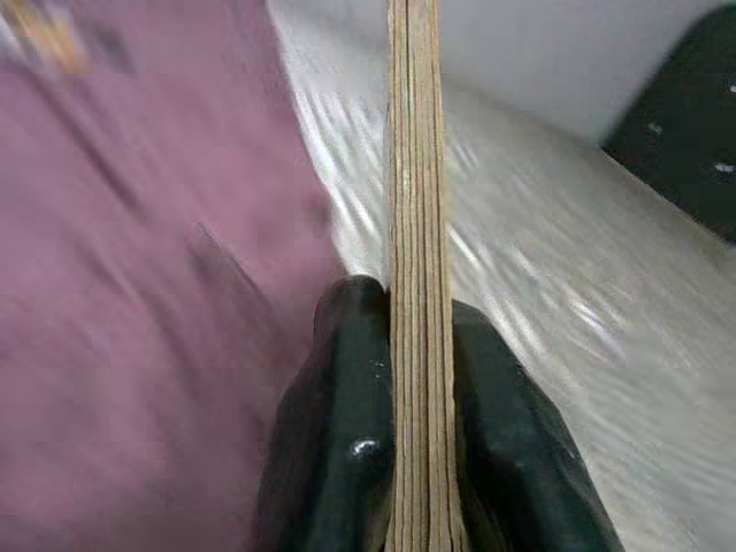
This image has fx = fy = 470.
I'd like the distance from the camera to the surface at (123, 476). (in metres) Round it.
about 0.16 metres

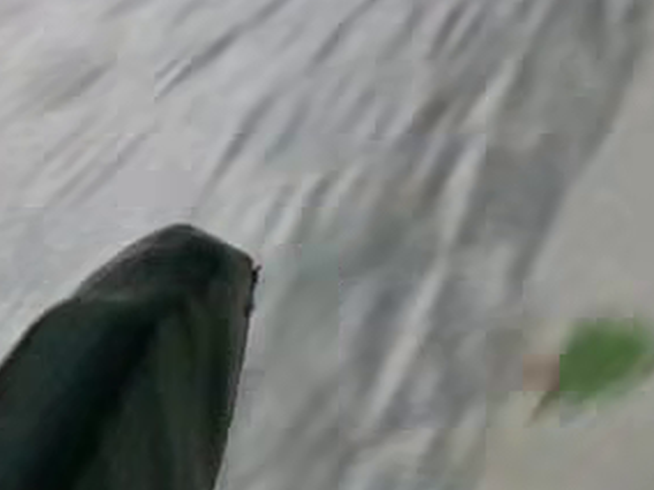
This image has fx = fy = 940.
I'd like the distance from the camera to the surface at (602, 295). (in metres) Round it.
about 0.32 metres

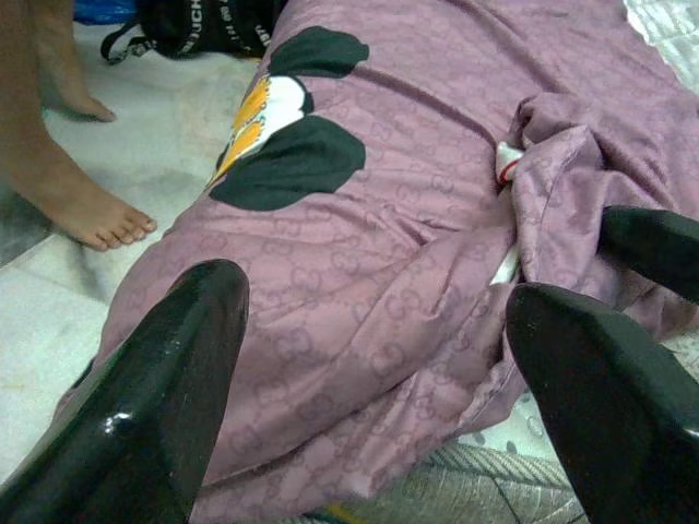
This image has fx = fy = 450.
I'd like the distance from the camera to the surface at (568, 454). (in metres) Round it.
about 0.08 metres

